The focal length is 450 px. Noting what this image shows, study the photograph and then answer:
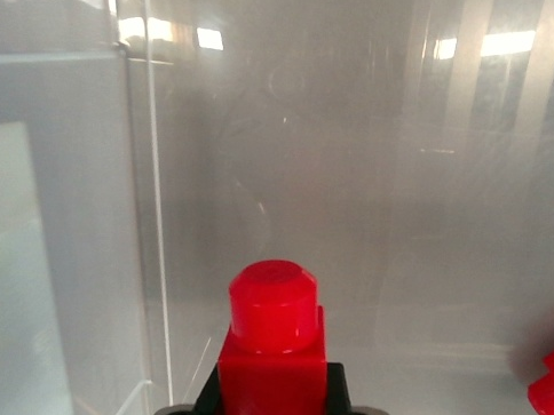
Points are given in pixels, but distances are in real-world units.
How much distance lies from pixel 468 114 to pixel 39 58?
20.7cm

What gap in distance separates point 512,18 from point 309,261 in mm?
150

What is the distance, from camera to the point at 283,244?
24.0cm

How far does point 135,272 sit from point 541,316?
0.233m

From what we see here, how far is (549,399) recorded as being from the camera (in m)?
0.232

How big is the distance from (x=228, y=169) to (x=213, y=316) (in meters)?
0.089

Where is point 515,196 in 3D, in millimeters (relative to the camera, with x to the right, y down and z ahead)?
(122, -6, 219)

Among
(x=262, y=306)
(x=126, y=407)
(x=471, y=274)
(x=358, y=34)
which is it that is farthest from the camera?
(x=126, y=407)

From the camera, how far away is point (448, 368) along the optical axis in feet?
0.838

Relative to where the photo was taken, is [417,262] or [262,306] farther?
[417,262]

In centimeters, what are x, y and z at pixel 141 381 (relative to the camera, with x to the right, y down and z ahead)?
(-8.6, 11.1, 28.0)

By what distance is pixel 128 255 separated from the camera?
0.830ft

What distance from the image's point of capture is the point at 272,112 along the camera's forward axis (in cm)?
21.9

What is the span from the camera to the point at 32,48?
22.3 centimetres

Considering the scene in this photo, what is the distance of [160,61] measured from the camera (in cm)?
21.7

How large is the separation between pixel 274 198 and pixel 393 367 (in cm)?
12.7

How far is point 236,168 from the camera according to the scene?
0.230 metres

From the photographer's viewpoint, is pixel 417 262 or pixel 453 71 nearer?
pixel 453 71

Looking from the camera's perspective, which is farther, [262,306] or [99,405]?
[99,405]

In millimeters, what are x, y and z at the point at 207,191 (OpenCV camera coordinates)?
(-36, -8, 235)

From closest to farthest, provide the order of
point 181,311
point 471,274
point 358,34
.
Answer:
point 358,34 < point 471,274 < point 181,311

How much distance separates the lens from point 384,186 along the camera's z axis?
0.737 feet

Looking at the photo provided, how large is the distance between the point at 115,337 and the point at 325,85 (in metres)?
0.193
